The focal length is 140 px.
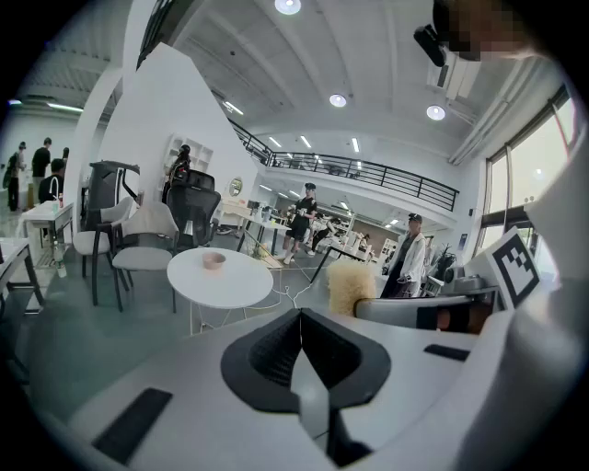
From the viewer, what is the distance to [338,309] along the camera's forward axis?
0.136 m

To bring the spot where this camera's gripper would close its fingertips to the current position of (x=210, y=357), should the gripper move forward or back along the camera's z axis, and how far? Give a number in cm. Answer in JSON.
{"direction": "back", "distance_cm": 6.4}

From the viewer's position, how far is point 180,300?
1004 millimetres

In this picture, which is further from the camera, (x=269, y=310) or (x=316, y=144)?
(x=316, y=144)

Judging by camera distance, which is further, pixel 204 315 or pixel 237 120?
pixel 237 120

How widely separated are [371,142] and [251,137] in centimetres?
461.8

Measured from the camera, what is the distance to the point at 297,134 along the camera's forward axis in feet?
14.760

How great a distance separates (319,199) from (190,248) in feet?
16.867

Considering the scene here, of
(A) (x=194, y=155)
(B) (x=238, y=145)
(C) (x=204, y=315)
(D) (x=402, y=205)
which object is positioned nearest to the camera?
(C) (x=204, y=315)

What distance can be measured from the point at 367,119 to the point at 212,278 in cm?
480.6

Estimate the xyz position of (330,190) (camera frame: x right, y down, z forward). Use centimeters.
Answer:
(131.1, -183.0, 505.6)

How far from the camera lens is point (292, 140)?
4.897 m

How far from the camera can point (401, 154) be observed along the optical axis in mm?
3374

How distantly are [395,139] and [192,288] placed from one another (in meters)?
5.211

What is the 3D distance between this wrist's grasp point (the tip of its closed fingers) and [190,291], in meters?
0.507

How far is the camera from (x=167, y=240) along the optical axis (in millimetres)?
1076

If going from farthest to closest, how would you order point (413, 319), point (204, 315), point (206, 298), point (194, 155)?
point (194, 155) → point (204, 315) → point (206, 298) → point (413, 319)

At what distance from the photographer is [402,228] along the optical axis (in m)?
4.608

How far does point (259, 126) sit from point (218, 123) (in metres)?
2.690

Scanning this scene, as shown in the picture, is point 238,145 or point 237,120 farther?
point 237,120

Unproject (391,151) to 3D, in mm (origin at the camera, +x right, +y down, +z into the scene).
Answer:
(3040, -2804, 3499)

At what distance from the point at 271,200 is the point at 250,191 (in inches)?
84.54

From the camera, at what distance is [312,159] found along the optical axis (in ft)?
17.189

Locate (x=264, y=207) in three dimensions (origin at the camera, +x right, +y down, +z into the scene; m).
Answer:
(-0.466, -0.460, 1.977)

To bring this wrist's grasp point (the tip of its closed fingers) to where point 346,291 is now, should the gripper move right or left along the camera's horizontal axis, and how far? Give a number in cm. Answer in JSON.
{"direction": "right", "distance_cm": 4.3}

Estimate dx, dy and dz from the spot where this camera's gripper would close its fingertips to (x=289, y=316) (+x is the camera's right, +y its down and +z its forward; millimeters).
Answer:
(-13, 4, -16)

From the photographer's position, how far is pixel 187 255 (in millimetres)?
599
